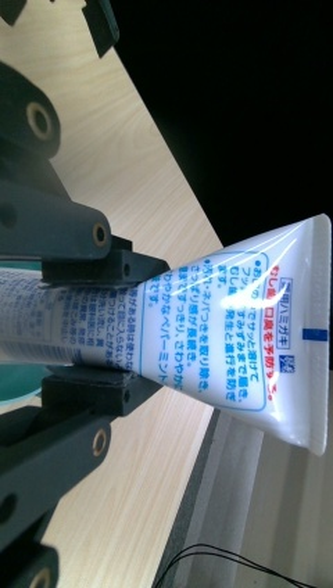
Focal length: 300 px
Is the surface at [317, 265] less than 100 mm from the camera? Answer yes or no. Yes
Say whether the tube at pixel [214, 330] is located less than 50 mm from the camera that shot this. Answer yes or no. No
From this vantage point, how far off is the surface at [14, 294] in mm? 89
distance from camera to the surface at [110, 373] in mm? 83
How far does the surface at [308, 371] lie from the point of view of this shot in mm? 71
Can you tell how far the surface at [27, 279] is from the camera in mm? 92
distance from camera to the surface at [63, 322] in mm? 87
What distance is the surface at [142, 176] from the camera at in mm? 397
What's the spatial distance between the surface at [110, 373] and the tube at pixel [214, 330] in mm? 31
